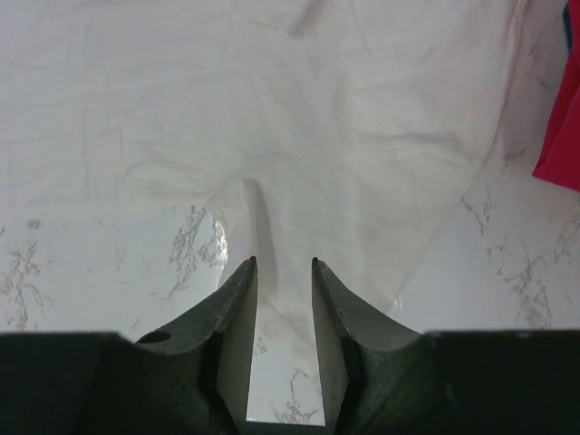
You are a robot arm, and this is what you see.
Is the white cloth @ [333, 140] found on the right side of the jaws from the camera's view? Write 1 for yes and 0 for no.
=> 1
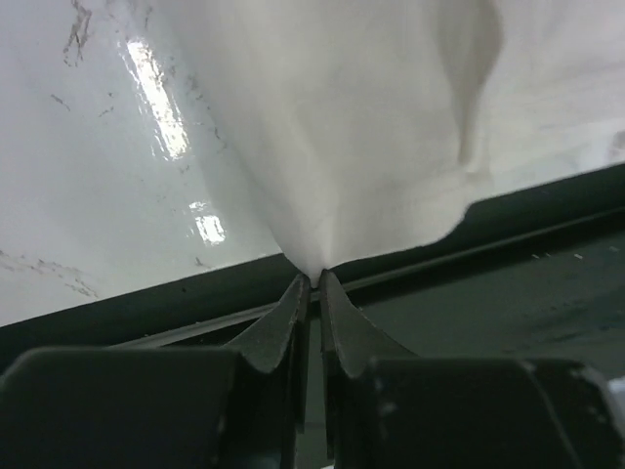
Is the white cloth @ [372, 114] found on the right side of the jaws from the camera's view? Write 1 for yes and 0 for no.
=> 1
